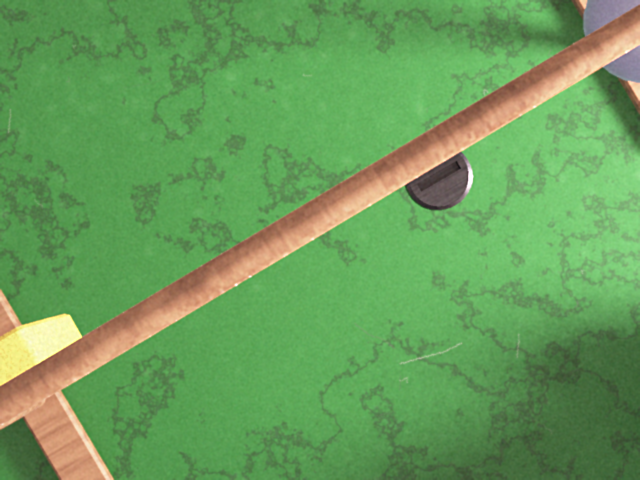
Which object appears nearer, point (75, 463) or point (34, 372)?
point (34, 372)

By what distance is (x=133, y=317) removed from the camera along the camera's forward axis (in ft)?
1.673

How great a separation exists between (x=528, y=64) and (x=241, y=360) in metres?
0.287

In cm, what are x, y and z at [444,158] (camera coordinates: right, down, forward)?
(5.2, -3.4, 51.3)

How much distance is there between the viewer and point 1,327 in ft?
2.752

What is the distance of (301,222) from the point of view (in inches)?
20.06

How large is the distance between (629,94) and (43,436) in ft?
1.532

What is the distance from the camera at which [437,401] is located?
0.850 m

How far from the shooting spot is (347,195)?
20.06 inches

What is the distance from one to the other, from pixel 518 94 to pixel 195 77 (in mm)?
385

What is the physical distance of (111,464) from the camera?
0.850 m

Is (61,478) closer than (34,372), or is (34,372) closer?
(34,372)

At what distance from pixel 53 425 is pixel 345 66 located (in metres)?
0.319

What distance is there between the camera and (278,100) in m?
0.851

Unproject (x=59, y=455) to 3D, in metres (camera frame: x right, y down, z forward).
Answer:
(-0.178, 0.148, 0.838)

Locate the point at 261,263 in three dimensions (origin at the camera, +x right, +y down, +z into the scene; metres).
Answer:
(-0.024, 0.010, 0.511)

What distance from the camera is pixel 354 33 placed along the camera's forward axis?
0.852m

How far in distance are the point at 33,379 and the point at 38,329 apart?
0.406ft

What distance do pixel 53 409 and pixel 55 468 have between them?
40 mm

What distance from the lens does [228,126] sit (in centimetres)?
85.1
